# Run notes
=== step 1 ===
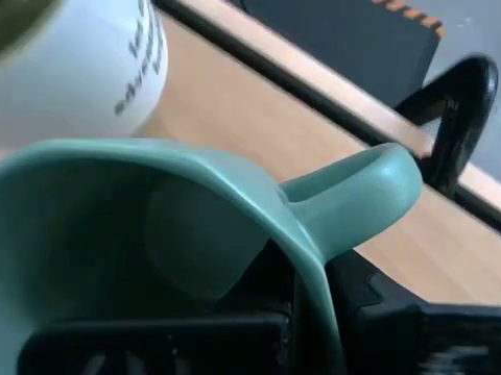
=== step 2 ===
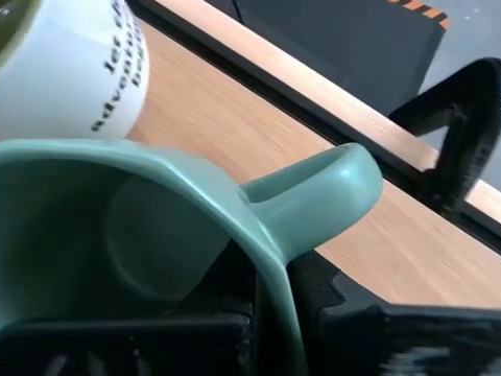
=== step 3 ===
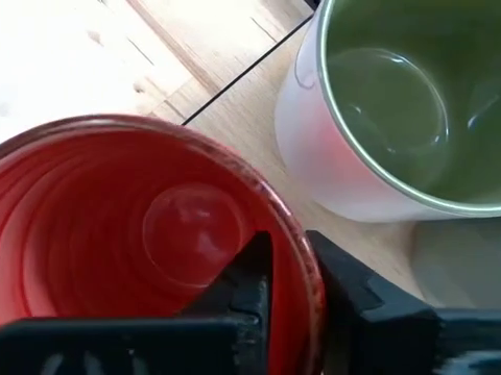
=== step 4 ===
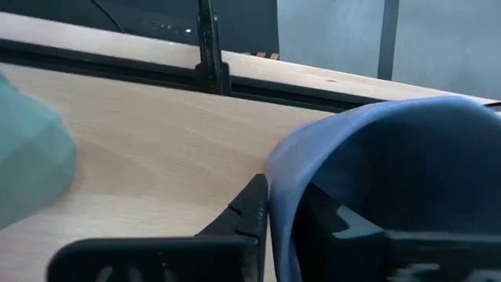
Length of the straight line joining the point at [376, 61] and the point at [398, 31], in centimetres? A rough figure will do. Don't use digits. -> nineteen centimetres
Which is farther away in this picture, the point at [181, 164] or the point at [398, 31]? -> the point at [398, 31]
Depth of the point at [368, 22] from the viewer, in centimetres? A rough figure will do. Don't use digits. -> one hundred twenty centimetres
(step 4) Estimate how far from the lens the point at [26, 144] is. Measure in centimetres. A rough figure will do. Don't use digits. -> twelve centimetres
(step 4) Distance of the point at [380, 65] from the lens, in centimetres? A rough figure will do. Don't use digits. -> one hundred twenty-one centimetres
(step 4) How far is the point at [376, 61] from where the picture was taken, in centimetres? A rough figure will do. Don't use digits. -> one hundred twenty-one centimetres
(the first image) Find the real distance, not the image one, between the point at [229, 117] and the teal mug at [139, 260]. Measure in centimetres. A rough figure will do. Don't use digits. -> nine centimetres
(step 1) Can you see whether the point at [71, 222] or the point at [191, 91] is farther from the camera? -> the point at [191, 91]
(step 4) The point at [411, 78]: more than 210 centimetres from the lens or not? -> no
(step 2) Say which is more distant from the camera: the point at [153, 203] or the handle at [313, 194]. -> the point at [153, 203]
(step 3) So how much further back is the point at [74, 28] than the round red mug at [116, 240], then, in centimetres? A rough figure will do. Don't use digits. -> nine centimetres
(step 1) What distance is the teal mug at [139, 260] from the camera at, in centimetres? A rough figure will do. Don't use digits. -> thirteen centimetres
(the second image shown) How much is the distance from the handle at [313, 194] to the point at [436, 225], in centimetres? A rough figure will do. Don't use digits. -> twelve centimetres
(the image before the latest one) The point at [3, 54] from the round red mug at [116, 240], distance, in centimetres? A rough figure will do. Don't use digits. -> eighteen centimetres
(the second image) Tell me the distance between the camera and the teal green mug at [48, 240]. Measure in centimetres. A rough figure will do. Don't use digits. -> ten centimetres
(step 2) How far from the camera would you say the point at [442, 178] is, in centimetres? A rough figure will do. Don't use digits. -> nineteen centimetres
